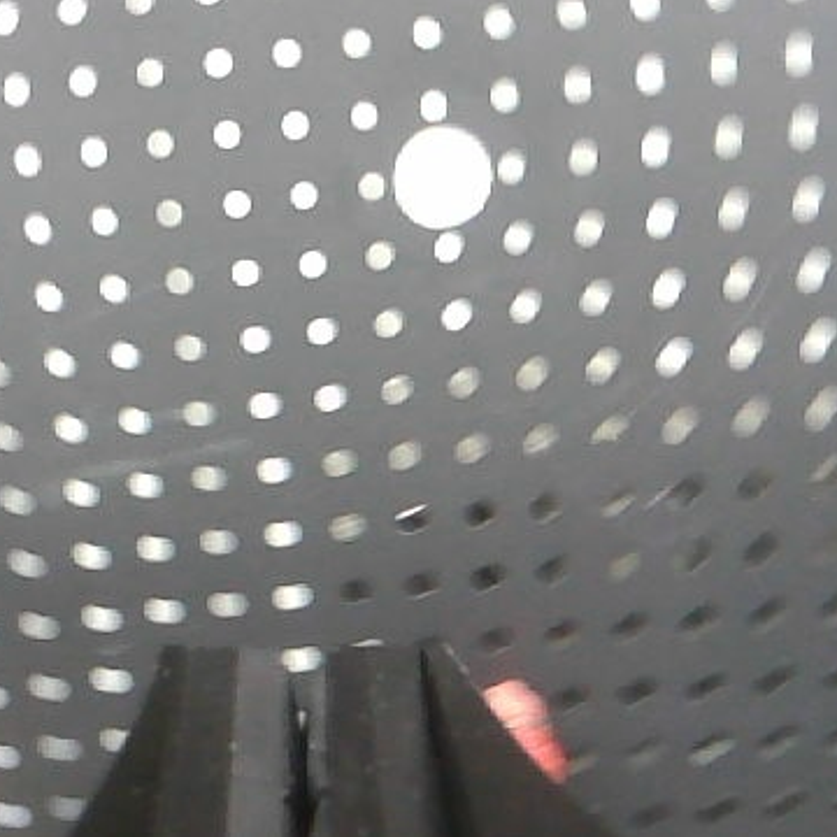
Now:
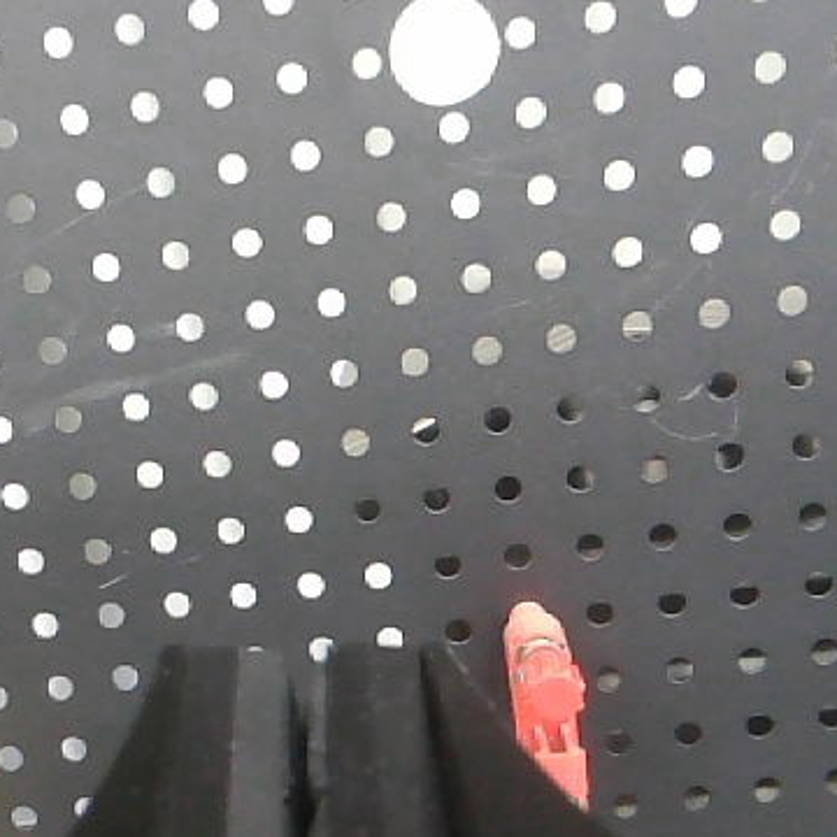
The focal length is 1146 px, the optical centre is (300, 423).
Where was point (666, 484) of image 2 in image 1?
[633, 579]
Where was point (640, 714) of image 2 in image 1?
[607, 796]
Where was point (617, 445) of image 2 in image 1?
[589, 541]
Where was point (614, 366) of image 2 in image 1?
[587, 469]
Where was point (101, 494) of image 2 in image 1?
[106, 564]
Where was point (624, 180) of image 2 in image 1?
[599, 303]
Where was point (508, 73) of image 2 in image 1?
[498, 203]
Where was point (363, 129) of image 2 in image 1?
[366, 244]
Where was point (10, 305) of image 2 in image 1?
[33, 386]
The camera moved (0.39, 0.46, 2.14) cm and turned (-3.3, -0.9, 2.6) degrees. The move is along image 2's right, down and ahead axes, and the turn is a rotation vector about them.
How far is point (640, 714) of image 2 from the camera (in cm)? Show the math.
Same point in image 1: (607, 796)
Lens distortion: small
With the camera's turn undone = (607, 796) rotated by (3.3, 0.9, -2.6) degrees = (636, 711)
Shift in x = 636 − 640 = -4 px, too small to triangulate
Depth by eye ≈ 26.7 cm
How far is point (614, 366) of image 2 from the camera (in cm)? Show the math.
Same point in image 1: (587, 469)
Lens distortion: small
With the camera's turn undone = (587, 469) rotated by (3.3, 0.9, -2.6) degrees = (606, 390)
Shift in y = 390 − 366 = 24 px
Pixels from centre = 390 − 423 = -33 px
Depth = (focal length × move down − pixels from centre × move ahead) ÷ shift = (1146 × 0.46 − (-33) × 2.14) ÷ 24 = (527.16 − (-70.62)) ÷ 24 = 597.78 ÷ 24 = 24.9 cm
